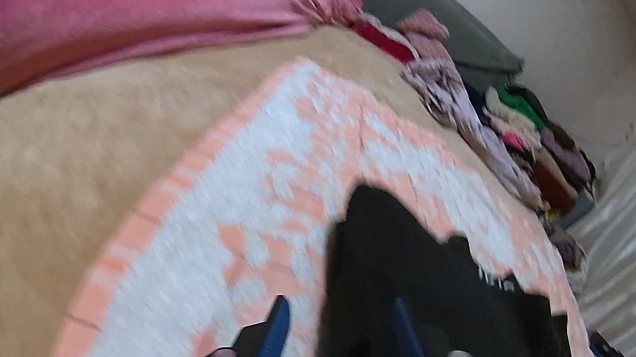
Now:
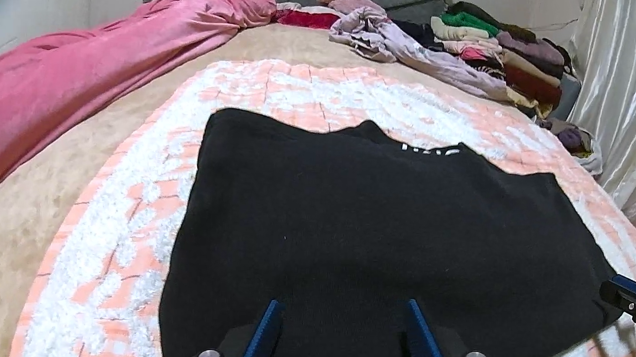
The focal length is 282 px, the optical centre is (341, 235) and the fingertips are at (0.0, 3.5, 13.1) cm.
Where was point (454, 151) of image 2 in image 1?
[509, 285]
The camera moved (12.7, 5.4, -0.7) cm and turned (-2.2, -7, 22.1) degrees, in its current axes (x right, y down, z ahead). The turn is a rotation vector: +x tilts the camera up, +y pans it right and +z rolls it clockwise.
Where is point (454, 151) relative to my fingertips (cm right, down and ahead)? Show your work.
In image 1: (509, 285)
Lens distortion: too large to triangulate
Estimated depth ≈ 28.2 cm
Right of the camera ≈ 12.5 cm
Down from the camera ≈ -9.3 cm
From the fingertips = (right, down, depth) − fingertips = (12.5, -9.3, 28.2) − (0.0, 3.5, 13.1) = (12.5, -12.8, 15.1) cm
Between the fingers? no
